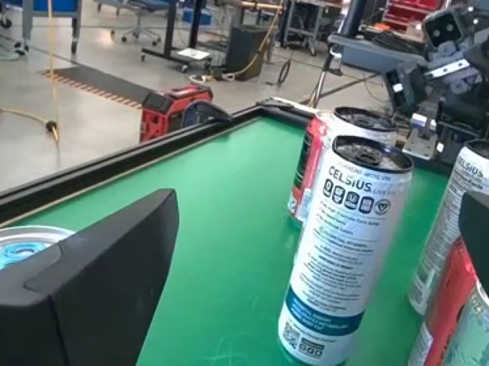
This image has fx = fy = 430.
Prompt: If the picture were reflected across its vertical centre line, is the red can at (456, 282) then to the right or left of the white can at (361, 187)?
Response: Left

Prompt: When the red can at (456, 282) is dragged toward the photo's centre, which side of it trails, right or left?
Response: Right

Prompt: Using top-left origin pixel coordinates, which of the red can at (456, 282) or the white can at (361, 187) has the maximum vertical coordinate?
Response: The red can

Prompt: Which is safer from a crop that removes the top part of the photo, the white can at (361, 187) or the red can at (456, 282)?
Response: The red can

